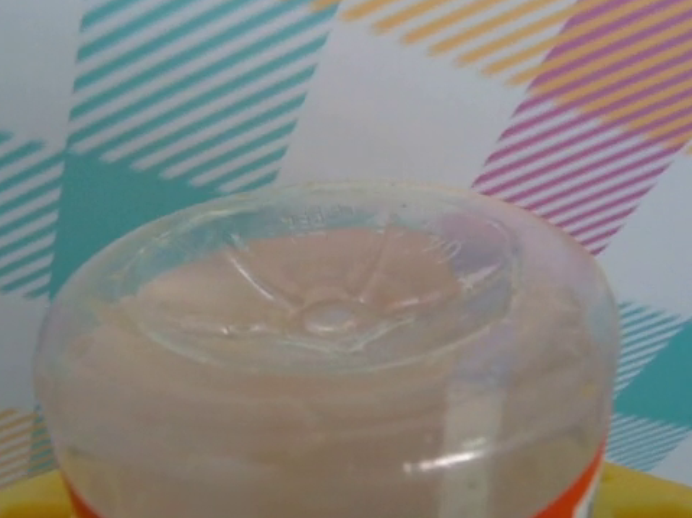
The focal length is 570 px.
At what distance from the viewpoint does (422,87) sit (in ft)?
0.771

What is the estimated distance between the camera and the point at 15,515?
6.9 cm

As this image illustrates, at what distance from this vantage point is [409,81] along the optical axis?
9.16 inches

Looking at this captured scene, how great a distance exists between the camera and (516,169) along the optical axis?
0.862 ft

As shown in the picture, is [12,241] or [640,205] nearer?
[12,241]

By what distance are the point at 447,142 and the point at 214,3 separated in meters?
0.111

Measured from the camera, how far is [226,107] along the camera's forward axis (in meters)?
0.231

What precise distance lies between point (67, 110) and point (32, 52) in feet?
0.078

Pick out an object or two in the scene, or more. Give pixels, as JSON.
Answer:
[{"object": "held bottle", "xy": [322, 391]}]

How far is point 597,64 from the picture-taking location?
237mm

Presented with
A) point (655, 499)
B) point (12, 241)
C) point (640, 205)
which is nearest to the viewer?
point (655, 499)

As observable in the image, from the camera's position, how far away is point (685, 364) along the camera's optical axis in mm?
363

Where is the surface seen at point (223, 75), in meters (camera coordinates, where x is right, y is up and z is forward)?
(-0.048, 0.072, 0.223)

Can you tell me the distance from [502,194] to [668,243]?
104mm

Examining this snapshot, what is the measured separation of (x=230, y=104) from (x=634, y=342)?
0.904ft

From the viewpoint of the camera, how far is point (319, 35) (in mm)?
218

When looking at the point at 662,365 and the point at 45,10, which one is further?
the point at 662,365

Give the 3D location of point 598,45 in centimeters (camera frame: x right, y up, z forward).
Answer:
(10.4, 8.8, 23.2)
